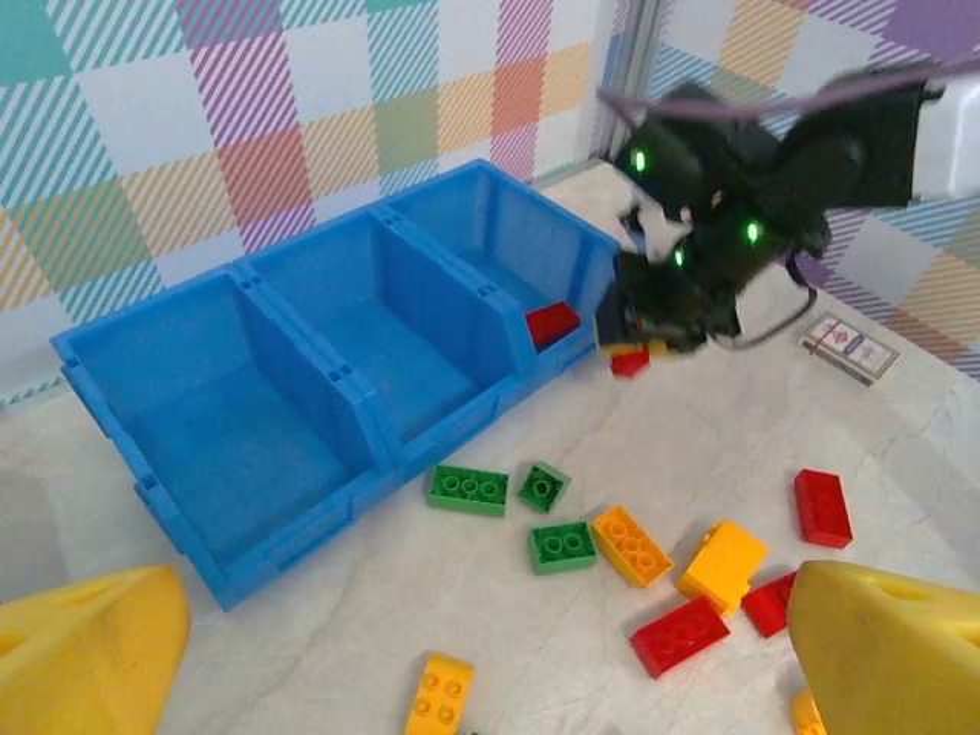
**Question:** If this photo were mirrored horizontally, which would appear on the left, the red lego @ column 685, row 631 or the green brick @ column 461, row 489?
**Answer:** The red lego.

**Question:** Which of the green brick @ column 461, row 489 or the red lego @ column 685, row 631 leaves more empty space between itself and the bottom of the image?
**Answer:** The green brick.

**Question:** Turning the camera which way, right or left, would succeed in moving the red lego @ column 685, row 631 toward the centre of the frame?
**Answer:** Right.

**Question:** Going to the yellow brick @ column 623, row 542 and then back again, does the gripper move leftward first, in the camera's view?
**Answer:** No.

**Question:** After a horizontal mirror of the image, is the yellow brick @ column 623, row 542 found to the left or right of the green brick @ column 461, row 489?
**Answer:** Left.

